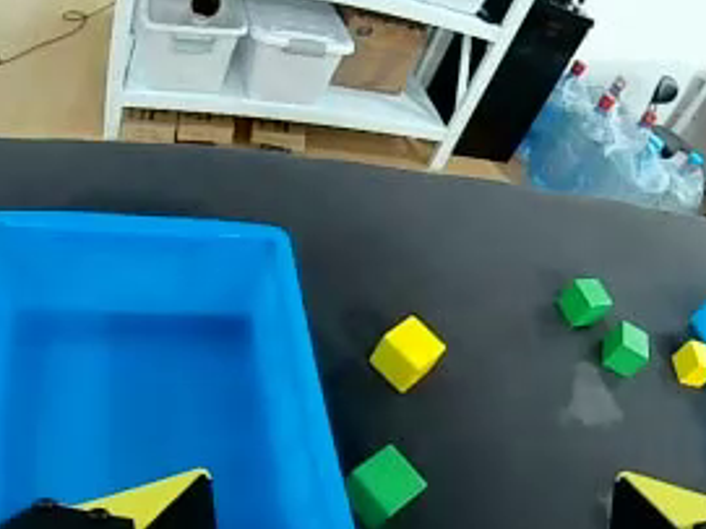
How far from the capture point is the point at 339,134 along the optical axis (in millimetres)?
1844

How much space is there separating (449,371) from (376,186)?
18.8 centimetres

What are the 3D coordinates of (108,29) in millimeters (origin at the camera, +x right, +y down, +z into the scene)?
(-966, -902, 1840)

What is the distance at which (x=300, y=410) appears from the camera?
0.780ft

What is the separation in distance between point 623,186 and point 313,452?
1748 millimetres

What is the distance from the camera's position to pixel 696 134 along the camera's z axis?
2.715 metres

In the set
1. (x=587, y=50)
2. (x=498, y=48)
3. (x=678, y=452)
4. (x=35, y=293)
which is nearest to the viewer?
(x=35, y=293)

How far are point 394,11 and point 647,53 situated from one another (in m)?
1.573

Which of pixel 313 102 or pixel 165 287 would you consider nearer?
pixel 165 287

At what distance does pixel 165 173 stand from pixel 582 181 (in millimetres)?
1732

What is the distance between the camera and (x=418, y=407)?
1.100ft

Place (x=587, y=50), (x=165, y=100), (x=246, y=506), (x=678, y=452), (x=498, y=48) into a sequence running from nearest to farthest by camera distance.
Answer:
1. (x=246, y=506)
2. (x=678, y=452)
3. (x=165, y=100)
4. (x=498, y=48)
5. (x=587, y=50)

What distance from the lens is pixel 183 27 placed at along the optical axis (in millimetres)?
1299

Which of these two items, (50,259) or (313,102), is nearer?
(50,259)

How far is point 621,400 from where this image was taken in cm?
39.6

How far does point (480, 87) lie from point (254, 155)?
1432mm

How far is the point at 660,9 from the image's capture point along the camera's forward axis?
6.810 ft

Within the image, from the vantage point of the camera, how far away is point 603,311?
0.430 meters

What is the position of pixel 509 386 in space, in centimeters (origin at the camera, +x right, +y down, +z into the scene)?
(11.0, 8.7, 37.0)

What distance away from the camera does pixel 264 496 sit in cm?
26.3

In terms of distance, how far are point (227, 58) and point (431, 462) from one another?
1.386 meters

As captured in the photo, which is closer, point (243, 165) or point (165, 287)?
point (165, 287)

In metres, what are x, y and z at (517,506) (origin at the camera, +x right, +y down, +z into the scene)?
(0.098, 0.149, 0.303)
